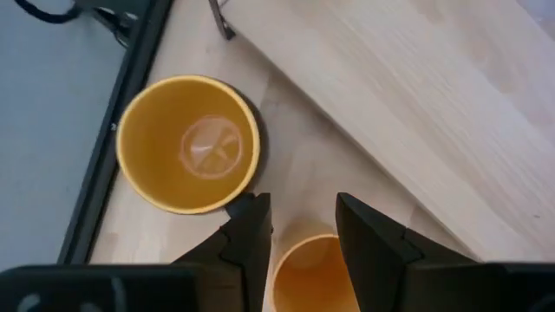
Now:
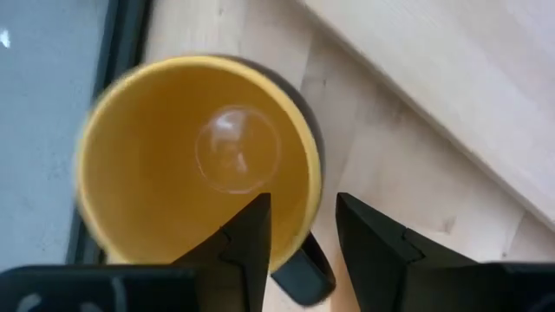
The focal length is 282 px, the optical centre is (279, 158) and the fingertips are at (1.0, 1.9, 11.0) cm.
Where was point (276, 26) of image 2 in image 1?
[244, 64]
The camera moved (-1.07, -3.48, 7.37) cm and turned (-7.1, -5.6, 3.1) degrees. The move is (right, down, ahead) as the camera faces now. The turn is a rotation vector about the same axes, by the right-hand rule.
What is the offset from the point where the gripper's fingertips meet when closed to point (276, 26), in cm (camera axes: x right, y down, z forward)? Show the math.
Same point in image 1: (244, 64)
Lens distortion: small, but the point shifts too little to triangulate reliably
Estimated depth ≈ 18.7 cm
Right of the camera = (x - centre x) * depth / focal length = (276 - 279) * 18.7 / 282 = -0.2 cm
Down from the camera = (y - centre y) * depth / focal length = (26 - 158) * 18.7 / 282 = -8.8 cm
From the fingertips = (right, down, depth) - fingertips = (-0.2, -8.8, 18.7) - (1.0, 1.9, 11.0) = (-1.2, -10.7, 7.7) cm
Would closing now pinch that exact spot? no
